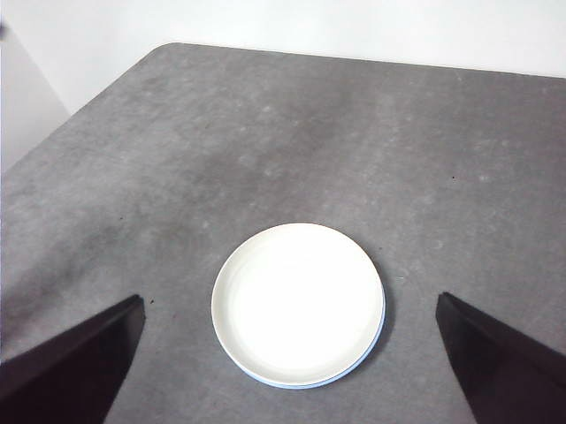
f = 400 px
Camera view: the white plate seen at (376, 334) left or right of the gripper?
Right.
Tell me whether the jaws would still fall short of the white plate seen at (376, 334) once pushed 30 cm along their axis.
No.
